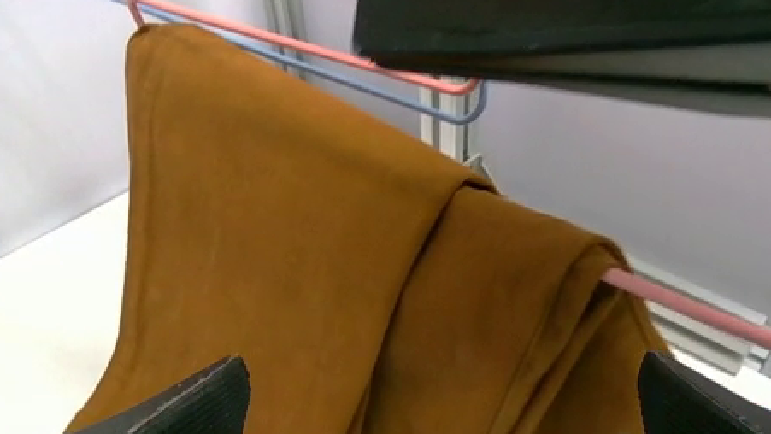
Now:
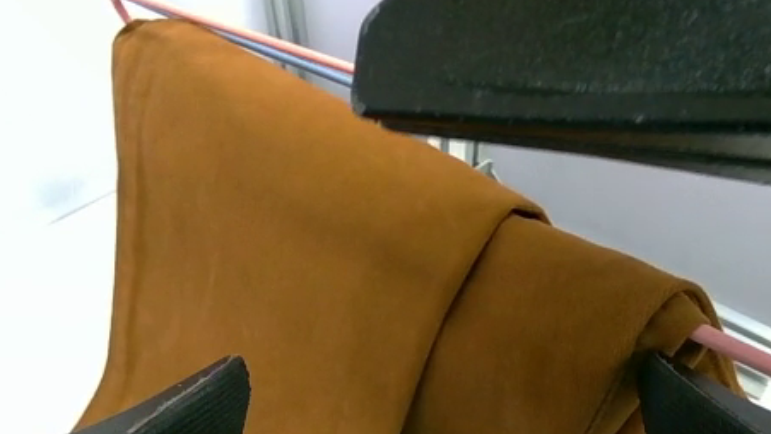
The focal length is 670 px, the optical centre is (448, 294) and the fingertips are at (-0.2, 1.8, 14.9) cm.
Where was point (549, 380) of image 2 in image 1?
[493, 324]
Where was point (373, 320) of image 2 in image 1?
[354, 281]
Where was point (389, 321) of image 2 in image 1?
[366, 281]
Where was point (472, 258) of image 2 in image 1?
[431, 223]
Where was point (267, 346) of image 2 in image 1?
[260, 309]
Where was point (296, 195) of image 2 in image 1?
[286, 175]
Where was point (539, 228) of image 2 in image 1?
[486, 197]
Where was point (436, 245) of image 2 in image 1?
[402, 212]
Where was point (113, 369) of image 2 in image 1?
[125, 342]
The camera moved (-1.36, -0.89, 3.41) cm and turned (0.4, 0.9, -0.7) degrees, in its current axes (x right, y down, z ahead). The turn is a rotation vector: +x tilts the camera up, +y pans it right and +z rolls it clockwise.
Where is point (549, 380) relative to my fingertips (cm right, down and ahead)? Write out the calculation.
In image 1: (493, 324)
Lens distortion: small
With the camera's turn undone = (493, 324) rotated by (-0.4, -0.9, 0.7) degrees = (482, 329)
Parallax in x = 482 - 549 = -67 px
Pixels from centre = 482 - 448 = 34 px
Depth = (focal length * move right - pixels from centre * move ahead) / parallax = (670 * (-1.36) - 34 * 3.41) / (-67) = (-911.2 - 115.94) / (-67) = -1027.14 / (-67) = 15.3 cm
Right of the camera = (x - centre x) * depth / focal length = (549 - 448) * 15.3 / 670 = 2.3 cm
Down from the camera = (y - centre y) * depth / focal length = (380 - 294) * 15.3 / 670 = 2.0 cm
From the fingertips = (right, down, depth) - fingertips = (2.3, 2.0, 15.3) - (-0.2, 1.8, 14.9) = (2.5, 0.2, 0.4) cm
Would the fingertips close on that exact spot? maybe
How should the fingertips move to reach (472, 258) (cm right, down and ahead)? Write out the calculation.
In image 1: (431, 223)
Lens distortion: small
With the camera's turn undone = (431, 223) rotated by (-0.4, -0.9, 0.7) degrees = (421, 227)
Parallax in x = 421 - 472 = -51 px
Pixels from centre = 421 - 448 = -27 px
Depth = (focal length * move right - pixels from centre * move ahead) / parallax = (670 * (-1.36) - (-27) * 3.41) / (-51) = (-911.2 - (-92.07)) / (-51) = -819.13 / (-51) = 16.1 cm
Right of the camera = (x - centre x) * depth / focal length = (472 - 448) * 16.1 / 670 = 0.6 cm
Down from the camera = (y - centre y) * depth / focal length = (258 - 294) * 16.1 / 670 = -0.9 cm
From the fingertips = (right, down, depth) - fingertips = (0.6, -0.9, 16.1) - (-0.2, 1.8, 14.9) = (0.8, -2.7, 1.2) cm
Would the fingertips close on that exact spot? no
